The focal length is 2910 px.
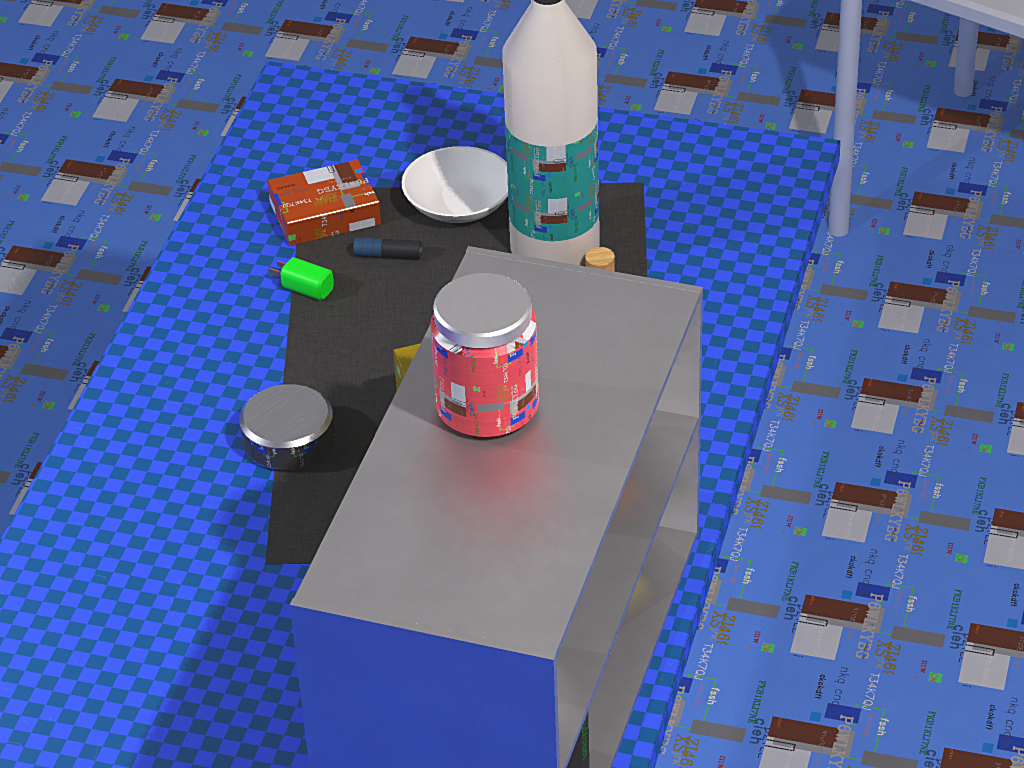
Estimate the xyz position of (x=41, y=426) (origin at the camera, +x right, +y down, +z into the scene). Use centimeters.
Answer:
(-62.0, 5.6, 384.0)

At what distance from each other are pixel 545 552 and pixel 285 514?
49.7 cm

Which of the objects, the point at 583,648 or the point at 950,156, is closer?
the point at 583,648

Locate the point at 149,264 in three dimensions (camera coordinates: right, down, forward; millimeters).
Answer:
(-508, -167, 4079)

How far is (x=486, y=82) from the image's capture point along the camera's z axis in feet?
14.336

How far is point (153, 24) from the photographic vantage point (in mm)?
4508

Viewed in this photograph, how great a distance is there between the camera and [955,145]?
4.221 m

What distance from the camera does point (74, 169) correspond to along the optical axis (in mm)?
4245

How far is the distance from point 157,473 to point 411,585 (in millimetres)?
569

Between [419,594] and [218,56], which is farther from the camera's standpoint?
[218,56]

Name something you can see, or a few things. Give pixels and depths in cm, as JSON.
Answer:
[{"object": "jar", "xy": [484, 355], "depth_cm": 218.6}, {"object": "bowl", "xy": [456, 183], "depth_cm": 293.4}]

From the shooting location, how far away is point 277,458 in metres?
2.625

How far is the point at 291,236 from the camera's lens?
286.7 centimetres

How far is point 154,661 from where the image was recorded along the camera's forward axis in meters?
2.472

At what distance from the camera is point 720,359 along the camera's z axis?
273.2cm

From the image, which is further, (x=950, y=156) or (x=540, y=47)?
(x=950, y=156)

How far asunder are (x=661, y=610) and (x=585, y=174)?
485 mm

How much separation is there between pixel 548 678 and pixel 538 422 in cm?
24.8
